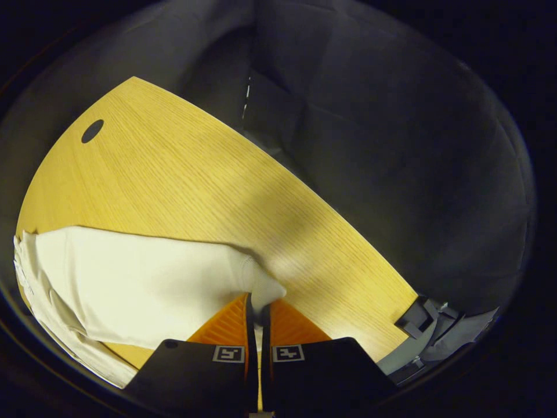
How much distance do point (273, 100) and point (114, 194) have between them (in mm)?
620

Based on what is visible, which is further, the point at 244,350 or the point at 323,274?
the point at 323,274

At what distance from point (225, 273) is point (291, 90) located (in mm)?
600

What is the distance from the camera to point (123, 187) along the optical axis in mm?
169

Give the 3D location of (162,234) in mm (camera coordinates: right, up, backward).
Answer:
(-117, -29, -163)

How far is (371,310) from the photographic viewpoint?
16.4 cm

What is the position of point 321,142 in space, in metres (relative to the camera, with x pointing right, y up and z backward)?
(0.150, 0.252, -0.584)

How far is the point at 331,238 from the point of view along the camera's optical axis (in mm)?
178

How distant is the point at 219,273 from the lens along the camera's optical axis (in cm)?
15.8

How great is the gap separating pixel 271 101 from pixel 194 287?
69.2 cm

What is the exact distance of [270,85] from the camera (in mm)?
518

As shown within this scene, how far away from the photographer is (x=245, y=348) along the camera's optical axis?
6.4cm

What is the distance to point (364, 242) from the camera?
0.180 meters

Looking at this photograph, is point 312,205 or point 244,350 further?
point 312,205

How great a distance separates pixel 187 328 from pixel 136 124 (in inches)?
12.42

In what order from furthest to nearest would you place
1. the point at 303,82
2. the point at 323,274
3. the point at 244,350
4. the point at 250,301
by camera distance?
the point at 303,82 → the point at 323,274 → the point at 250,301 → the point at 244,350

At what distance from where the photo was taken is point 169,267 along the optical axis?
0.499 ft
